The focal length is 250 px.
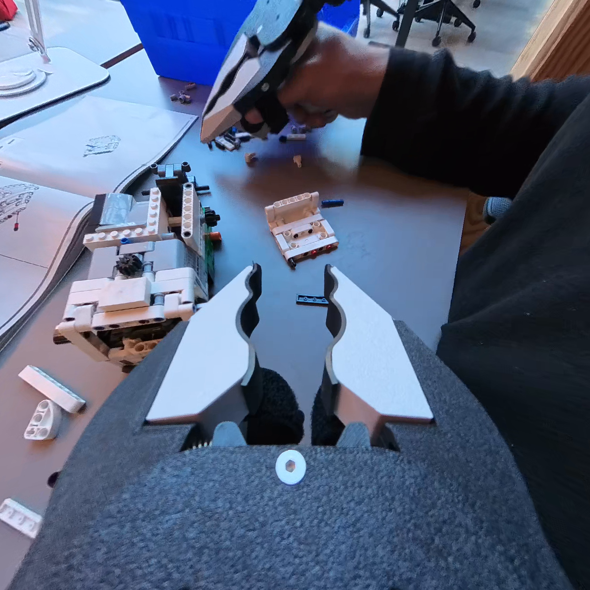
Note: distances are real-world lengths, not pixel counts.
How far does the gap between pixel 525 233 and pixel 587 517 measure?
17.9cm

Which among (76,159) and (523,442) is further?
(76,159)

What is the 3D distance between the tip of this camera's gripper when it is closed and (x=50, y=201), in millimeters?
259

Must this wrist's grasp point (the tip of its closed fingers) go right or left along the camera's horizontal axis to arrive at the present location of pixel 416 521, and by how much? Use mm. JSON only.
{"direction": "right", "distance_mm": 21}

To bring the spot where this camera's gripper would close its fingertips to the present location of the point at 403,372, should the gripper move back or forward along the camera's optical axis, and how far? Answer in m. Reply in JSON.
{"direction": "back", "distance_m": 0.078}

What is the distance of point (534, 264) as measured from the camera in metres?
0.176

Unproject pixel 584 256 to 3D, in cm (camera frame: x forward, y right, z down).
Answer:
(14.7, 17.2, -2.3)

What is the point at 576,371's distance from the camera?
0.429 ft

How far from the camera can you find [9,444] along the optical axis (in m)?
0.164

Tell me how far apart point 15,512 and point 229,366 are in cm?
19.4

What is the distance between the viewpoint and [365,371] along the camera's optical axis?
0.074m

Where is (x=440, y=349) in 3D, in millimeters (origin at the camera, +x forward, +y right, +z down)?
(200, 117, 44)

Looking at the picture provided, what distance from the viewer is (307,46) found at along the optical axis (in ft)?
0.733

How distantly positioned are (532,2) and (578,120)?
4827 millimetres

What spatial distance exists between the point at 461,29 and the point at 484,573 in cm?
395.1

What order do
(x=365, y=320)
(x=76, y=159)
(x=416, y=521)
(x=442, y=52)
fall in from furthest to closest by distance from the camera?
(x=76, y=159) → (x=442, y=52) → (x=365, y=320) → (x=416, y=521)

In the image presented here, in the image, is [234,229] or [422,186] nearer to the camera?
[234,229]

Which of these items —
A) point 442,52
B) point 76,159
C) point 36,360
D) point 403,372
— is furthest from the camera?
point 76,159

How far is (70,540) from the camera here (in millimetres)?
43

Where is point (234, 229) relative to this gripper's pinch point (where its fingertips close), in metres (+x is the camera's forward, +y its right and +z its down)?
(0.102, -0.062, -0.053)

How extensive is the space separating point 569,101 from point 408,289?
0.750ft

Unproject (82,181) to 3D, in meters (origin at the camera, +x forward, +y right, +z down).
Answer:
(0.264, -0.226, -0.121)

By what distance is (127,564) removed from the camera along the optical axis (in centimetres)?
3.8

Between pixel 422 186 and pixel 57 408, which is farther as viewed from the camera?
pixel 422 186

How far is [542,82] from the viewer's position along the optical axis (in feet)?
0.799

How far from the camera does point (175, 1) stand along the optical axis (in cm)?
30.6

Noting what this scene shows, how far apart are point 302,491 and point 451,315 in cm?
22.1
